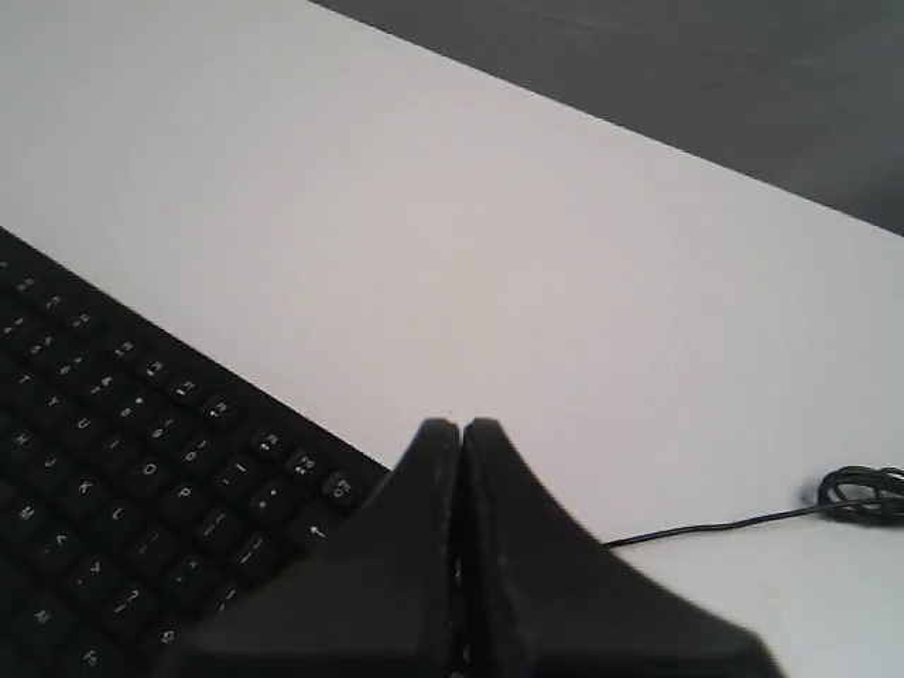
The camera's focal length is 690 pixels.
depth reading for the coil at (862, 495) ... 0.34 metres
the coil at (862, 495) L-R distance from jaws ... 0.20 metres right
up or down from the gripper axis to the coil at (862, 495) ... down
